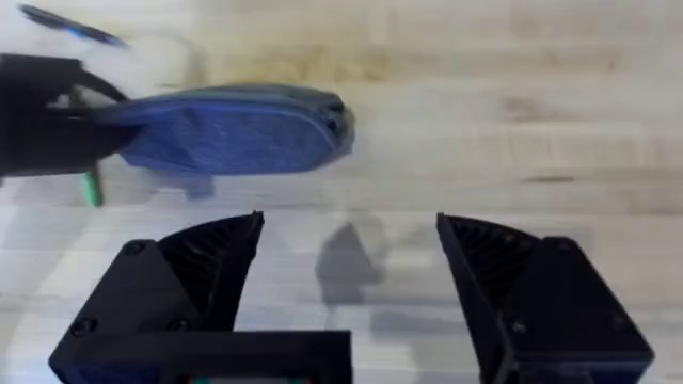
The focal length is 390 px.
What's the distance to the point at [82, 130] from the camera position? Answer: Around 12.0 in.
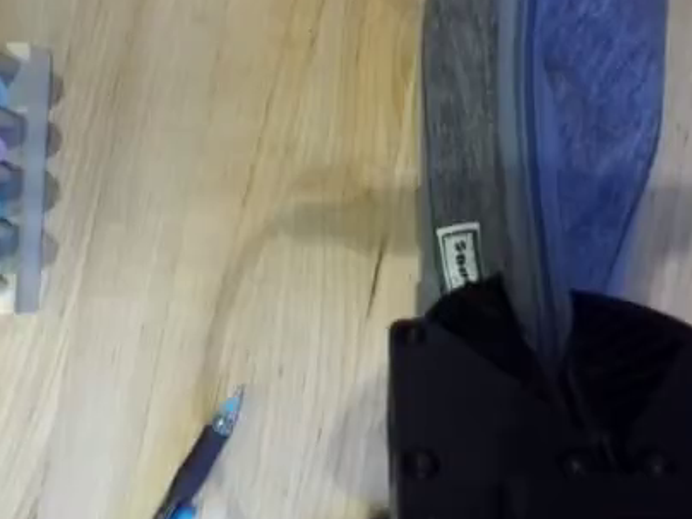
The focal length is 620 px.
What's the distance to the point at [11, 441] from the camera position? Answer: Around 11.9 in.
